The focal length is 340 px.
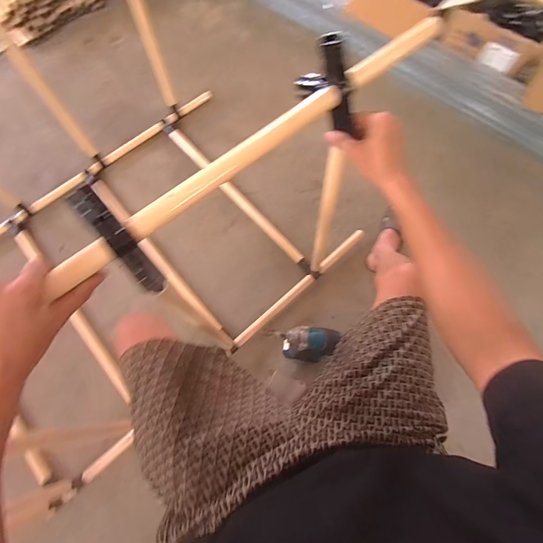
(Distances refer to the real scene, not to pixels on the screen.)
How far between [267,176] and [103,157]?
2.051 ft

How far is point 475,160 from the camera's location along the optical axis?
48.41 inches

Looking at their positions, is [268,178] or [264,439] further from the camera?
[268,178]

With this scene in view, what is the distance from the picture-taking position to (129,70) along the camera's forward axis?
1.426 meters

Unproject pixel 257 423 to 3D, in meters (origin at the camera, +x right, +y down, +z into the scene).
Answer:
(-0.022, 0.237, 0.525)

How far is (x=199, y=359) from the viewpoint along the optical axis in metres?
0.620

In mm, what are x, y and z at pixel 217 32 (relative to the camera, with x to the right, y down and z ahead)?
(-243, -1078, 1524)

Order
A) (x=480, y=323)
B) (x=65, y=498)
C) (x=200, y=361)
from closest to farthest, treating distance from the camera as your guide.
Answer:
(x=480, y=323) → (x=200, y=361) → (x=65, y=498)

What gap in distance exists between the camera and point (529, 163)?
118.0 cm

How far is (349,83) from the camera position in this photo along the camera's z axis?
1.503 feet

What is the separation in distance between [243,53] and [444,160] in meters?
0.961

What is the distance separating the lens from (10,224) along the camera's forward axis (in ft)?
3.800

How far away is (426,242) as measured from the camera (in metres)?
0.421

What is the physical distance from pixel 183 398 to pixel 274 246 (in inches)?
26.95

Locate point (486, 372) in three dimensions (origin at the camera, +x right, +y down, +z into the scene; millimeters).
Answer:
(236, 111, 371)

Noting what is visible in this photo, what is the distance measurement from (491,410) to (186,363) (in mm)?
443

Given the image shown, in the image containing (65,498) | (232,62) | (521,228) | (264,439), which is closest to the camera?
(264,439)

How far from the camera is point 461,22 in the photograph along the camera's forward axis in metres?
1.155

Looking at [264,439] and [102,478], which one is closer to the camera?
[264,439]

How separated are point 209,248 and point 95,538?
0.854m

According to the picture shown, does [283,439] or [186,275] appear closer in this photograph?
[283,439]

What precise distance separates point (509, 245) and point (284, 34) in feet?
4.293

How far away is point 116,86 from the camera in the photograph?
4.646 ft
